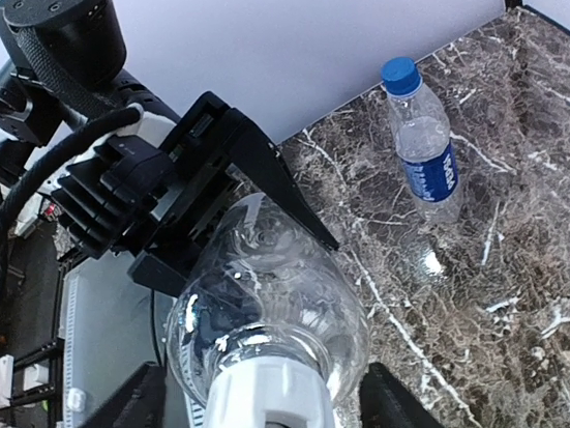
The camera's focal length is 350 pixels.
Q1. To measure how far the blue cap at pixel column 400, row 76 is from the gripper, holding the tape's zero end at the gripper, which way would the tape run as seen from the camera, right or left?
A1. Right.

Q2. With focus locked on the white cap at pixel column 267, row 390, does the blue cap at pixel column 400, row 76 sit in front of the focus or behind the focus?
A2. Behind the focus.

Q3. With pixel x increasing to the right, is the image centre's x minus the bottle at pixel column 419, row 118's x-coordinate positive or negative?
A3. Negative.

Q4. If this photo were printed on thin paper and held up to a light, would the white cap at pixel column 267, row 390 look to the right or left of the bottle at pixel column 419, row 118 when seen from the back?
A4. Right.

Q5. Should I tell a person facing the camera to turn to their right from the blue cap at pixel column 400, row 76 to find the white cap at pixel column 267, row 390?
A5. Yes.

Q6. Suppose a radar at the camera lens pinged once. Would the echo off the white cap at pixel column 267, row 390 arrive after the echo off the blue cap at pixel column 400, row 76?
A6. No.

